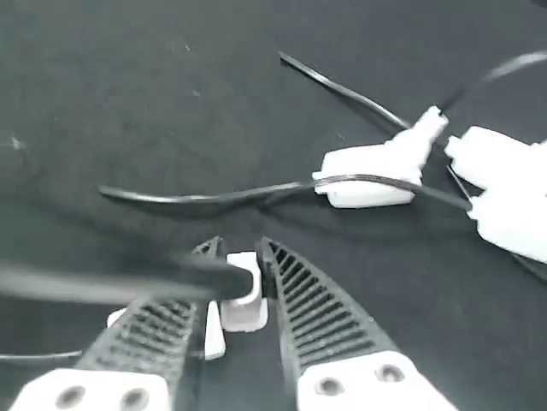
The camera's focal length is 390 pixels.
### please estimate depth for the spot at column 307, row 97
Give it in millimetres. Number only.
268

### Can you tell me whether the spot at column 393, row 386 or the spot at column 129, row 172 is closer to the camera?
spot at column 393, row 386

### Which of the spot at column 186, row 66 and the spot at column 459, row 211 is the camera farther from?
spot at column 186, row 66

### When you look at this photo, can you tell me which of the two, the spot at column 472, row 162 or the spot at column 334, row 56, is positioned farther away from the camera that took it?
spot at column 334, row 56

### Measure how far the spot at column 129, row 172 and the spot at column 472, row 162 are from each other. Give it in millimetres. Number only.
201

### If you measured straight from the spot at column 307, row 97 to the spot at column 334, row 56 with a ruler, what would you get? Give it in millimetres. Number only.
47

